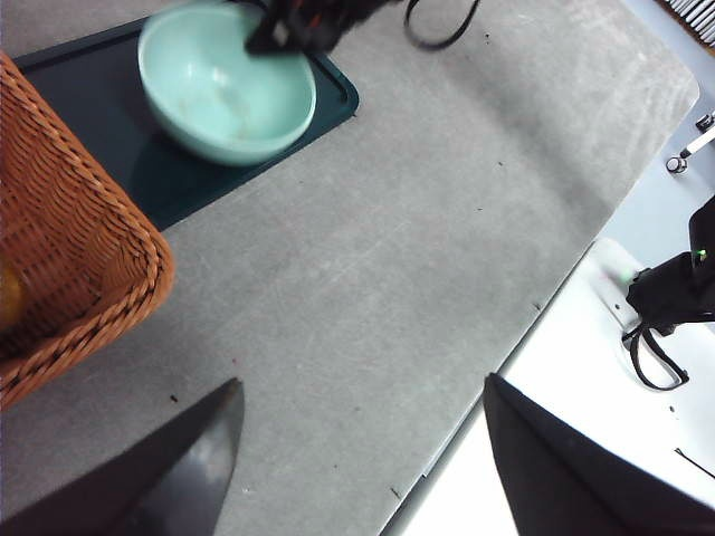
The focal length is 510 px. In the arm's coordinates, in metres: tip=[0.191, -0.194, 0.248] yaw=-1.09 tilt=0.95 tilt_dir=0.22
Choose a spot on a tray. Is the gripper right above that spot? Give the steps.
Tray: at (179, 168)
Spot straight below the gripper: (242, 503)
Gap right in the image ≈ -0.076 m
Gap up in the image ≈ 0.227 m
Image right, in the arm's axes = (cos(yaw), sin(yaw)) = (cos(-1.09), sin(-1.09)) = (0.462, -0.887)
Image up, in the arm's axes = (-sin(yaw), cos(yaw)) = (0.887, 0.462)
Move = gap right × image right + gap up × image up = -0.076 × (0.462, -0.887) + 0.227 × (0.887, 0.462) = (0.166, 0.172) m
Goal = tip + move = (0.191, -0.194) + (0.166, 0.172) = (0.357, -0.022) m
Length of the move = √(0.166² + 0.172²) = 0.239 m
Lined up (within 0.02 m)? 0.239 ≥ 0.02, so no
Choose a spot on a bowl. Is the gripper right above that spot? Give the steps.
Bowl: at (227, 83)
Spot straight below the gripper: (242, 503)
Gap right in the image ≈ -0.054 m
Gap up in the image ≈ 0.306 m
Image right, in the arm's axes = (cos(yaw), sin(yaw)) = (cos(-1.09), sin(-1.09)) = (0.462, -0.887)
Image up, in the arm's axes = (-sin(yaw), cos(yaw)) = (0.887, 0.462)
Move = gap right × image right + gap up × image up = -0.054 × (0.462, -0.887) + 0.306 × (0.887, 0.462) = (0.246, 0.189) m
Goal = tip + move = (0.191, -0.194) + (0.246, 0.189) = (0.437, -0.005) m
Length of the move = √(0.246² + 0.189²) = 0.310 m
Lined up (within 0.02 m)? 0.310 ≥ 0.02, so no
